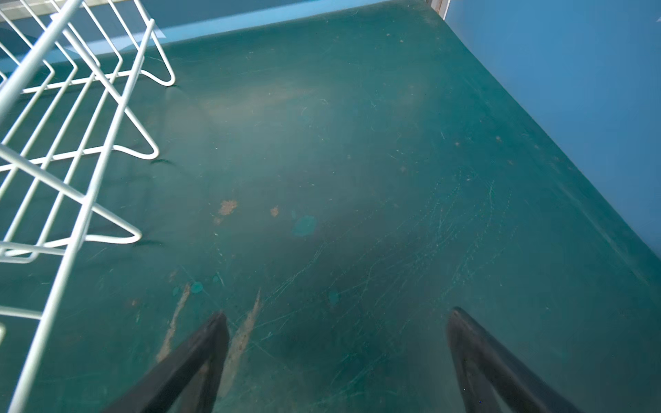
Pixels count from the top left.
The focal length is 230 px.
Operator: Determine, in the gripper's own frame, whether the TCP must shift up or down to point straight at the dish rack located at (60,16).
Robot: Shift up.
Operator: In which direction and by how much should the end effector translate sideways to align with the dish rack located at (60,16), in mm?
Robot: It comes to 148 mm left.
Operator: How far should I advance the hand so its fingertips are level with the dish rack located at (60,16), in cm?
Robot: 9.4 cm from the fingertips.
